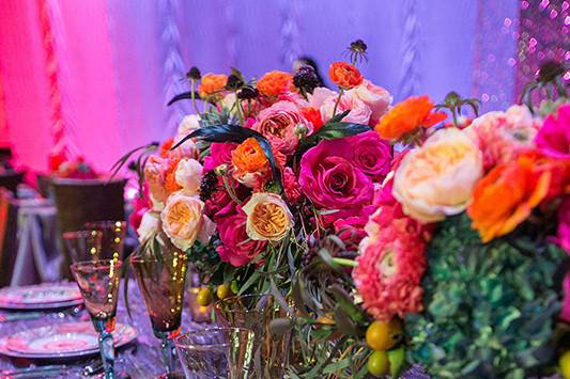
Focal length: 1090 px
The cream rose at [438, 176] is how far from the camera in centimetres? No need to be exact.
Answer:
93 cm
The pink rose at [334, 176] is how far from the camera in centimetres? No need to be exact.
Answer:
131 cm
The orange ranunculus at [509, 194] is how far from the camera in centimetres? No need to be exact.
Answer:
89 cm
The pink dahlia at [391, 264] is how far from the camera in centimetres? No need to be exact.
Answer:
96 cm
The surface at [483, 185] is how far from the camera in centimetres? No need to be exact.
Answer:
91 cm
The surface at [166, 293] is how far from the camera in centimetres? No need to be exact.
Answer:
150 cm
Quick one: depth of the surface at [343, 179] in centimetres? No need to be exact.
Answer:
132 cm
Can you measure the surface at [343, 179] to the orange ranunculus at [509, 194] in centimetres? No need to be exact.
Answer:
44 cm
